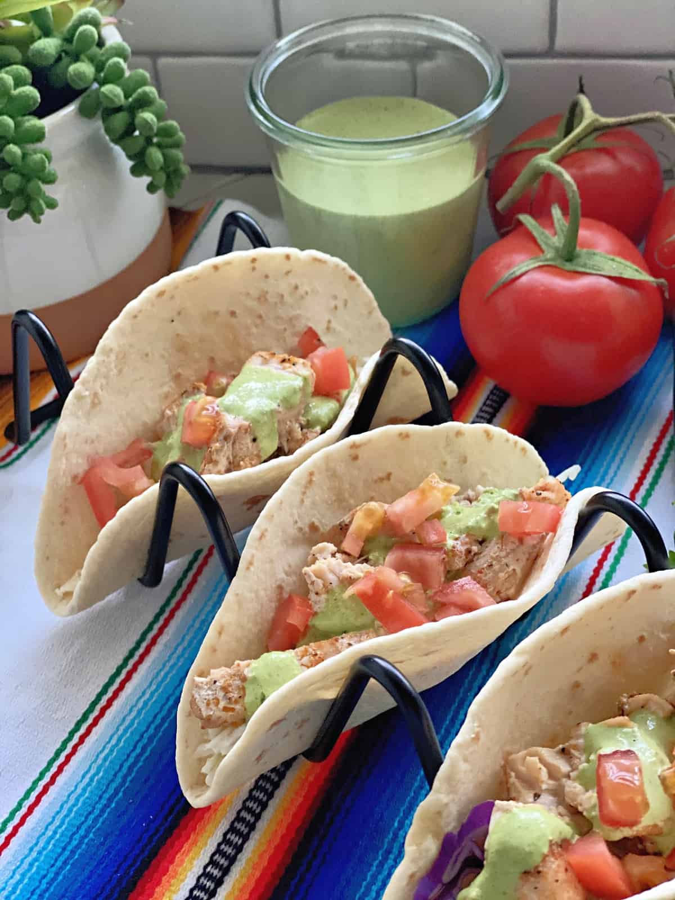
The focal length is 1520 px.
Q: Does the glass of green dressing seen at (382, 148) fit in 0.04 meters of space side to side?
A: Nope.
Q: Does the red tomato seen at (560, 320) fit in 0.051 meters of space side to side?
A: Nope.
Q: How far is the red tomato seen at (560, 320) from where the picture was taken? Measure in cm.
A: 53.1 centimeters.
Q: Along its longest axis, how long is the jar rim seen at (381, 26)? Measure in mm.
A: 99 millimeters.
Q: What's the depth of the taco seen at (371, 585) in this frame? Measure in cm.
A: 44.2 centimeters.
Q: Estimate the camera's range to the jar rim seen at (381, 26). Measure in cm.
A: 60.8 centimeters.
